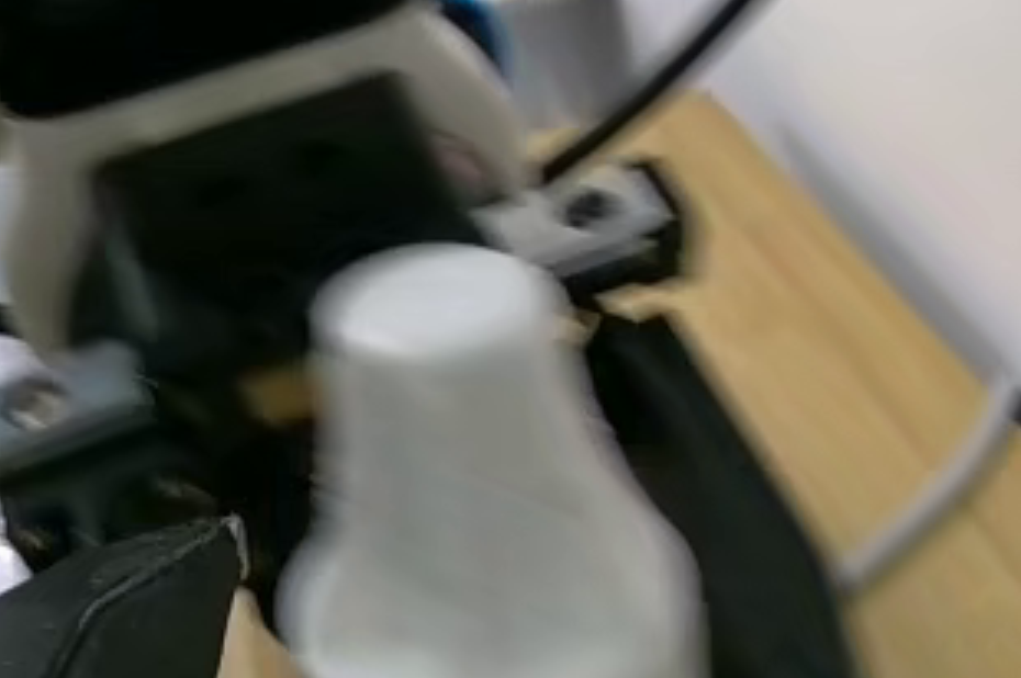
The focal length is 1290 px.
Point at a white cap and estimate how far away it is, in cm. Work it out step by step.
Position in the image: (489, 600)
Opposite edges: (293, 652), (667, 525)
Apparent span = √((667 − 293)² + (652 − 525)²) = 395 px
Actual span ≈ 2.7 cm
Distance = focal length × actual span ÷ apparent span = 1290 × 2.7 ÷ 395 = 8.8 cm
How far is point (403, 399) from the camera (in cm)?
7.6
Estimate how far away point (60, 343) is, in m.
0.142
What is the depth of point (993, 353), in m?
0.440
